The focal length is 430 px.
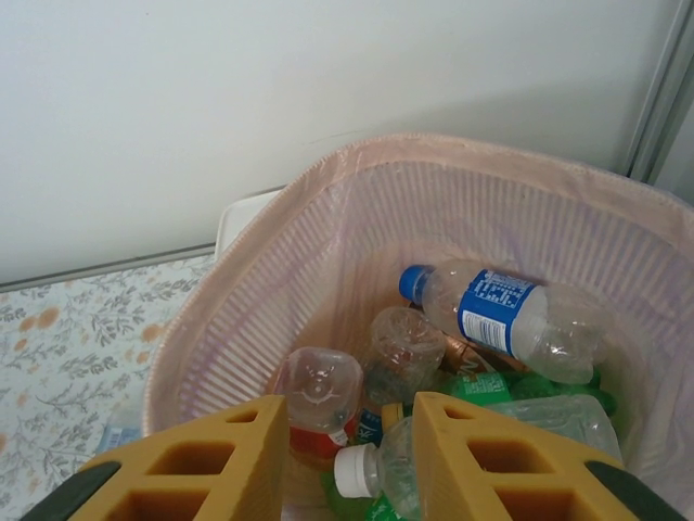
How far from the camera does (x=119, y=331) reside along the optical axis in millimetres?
652

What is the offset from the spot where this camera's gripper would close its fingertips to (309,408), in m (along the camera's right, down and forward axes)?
(-0.025, 0.059, 0.172)

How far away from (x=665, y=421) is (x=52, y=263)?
91.9 centimetres

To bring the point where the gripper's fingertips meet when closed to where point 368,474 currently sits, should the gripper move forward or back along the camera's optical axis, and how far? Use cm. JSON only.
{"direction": "forward", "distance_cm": 16.2}

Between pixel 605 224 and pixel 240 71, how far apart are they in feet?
1.358

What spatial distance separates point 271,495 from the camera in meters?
0.078

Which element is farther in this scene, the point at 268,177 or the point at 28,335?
the point at 28,335

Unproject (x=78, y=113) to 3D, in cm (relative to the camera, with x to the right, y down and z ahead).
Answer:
(-33.4, -18.1, 52.4)

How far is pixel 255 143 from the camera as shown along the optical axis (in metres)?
0.569

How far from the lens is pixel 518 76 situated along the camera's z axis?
0.503m

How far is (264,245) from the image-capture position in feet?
0.908

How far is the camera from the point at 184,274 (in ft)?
2.234

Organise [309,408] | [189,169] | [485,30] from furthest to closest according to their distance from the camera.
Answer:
[189,169]
[485,30]
[309,408]

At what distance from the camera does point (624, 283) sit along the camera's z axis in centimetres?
24.6

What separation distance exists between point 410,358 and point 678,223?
18.8 cm

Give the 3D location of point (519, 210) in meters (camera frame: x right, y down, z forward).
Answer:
(0.108, -0.031, 0.269)

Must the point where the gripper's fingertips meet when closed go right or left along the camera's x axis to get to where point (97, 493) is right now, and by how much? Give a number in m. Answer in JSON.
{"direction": "left", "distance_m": 0.034}

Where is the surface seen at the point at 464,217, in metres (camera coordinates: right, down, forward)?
(0.082, -0.030, 0.301)

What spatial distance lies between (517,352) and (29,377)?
71.4 cm

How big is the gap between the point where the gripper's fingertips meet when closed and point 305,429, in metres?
0.185

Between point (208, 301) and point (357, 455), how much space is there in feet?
0.432

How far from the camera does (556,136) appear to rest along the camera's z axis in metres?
0.575

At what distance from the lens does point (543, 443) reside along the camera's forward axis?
69 mm

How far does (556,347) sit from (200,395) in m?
0.223

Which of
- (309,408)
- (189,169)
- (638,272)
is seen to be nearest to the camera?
(638,272)

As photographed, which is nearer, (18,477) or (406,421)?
(406,421)

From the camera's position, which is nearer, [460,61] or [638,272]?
[638,272]
